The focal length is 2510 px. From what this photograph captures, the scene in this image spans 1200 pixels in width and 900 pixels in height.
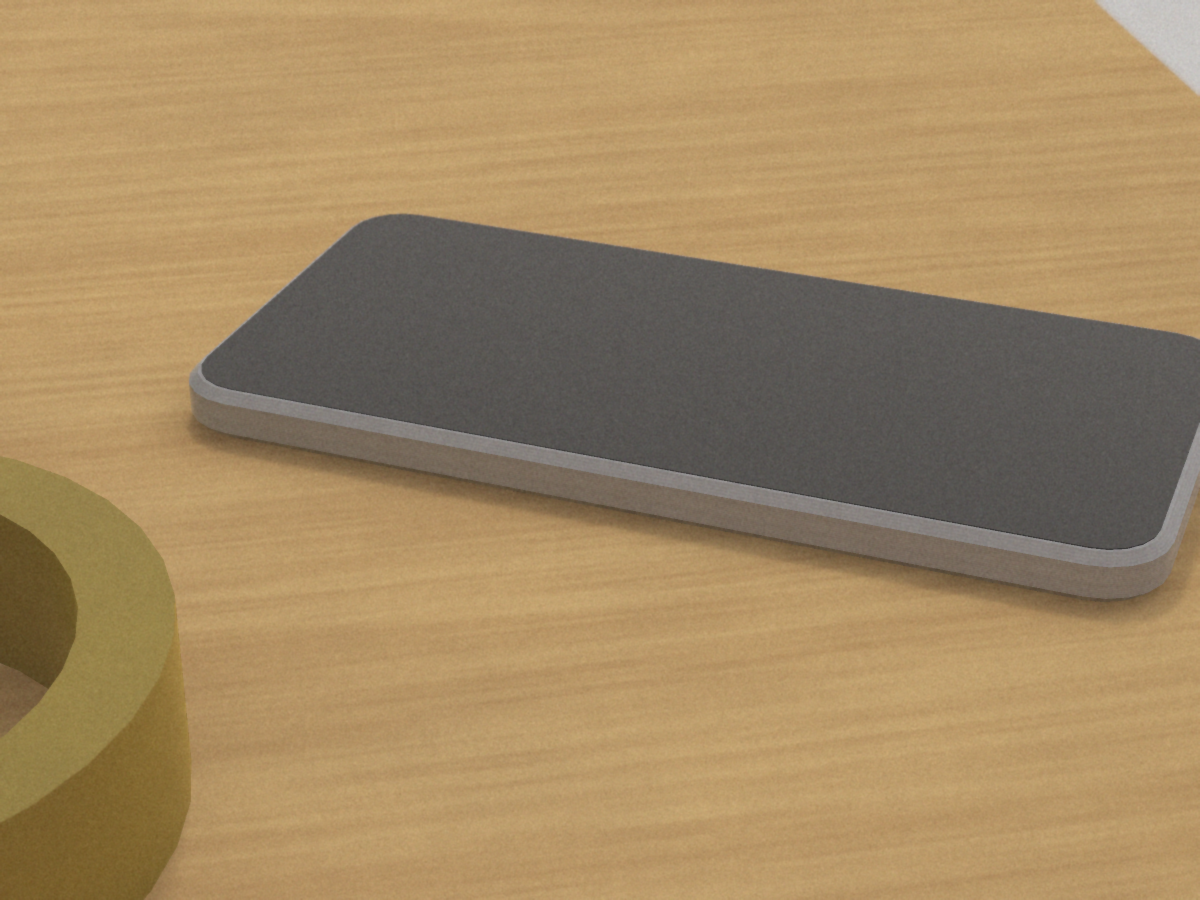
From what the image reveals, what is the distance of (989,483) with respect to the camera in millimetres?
354

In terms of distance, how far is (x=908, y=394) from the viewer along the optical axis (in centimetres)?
37.7

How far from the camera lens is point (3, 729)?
317mm

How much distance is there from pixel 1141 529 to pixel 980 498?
0.074ft

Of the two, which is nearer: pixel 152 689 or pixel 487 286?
pixel 152 689

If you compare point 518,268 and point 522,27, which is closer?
point 518,268

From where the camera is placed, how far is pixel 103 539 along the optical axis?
31.1 centimetres

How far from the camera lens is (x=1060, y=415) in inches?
14.62

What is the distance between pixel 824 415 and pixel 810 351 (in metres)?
0.021

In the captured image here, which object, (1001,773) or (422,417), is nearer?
(1001,773)

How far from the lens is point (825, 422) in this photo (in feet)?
1.213

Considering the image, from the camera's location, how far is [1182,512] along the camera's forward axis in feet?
1.147

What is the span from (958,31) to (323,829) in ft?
0.975

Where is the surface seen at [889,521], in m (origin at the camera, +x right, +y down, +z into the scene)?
(0.040, 0.010, 0.347)

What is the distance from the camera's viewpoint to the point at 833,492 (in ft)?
1.154

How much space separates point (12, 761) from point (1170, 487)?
0.550ft

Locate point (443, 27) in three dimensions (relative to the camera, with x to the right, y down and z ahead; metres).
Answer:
(-0.034, -0.091, 0.543)
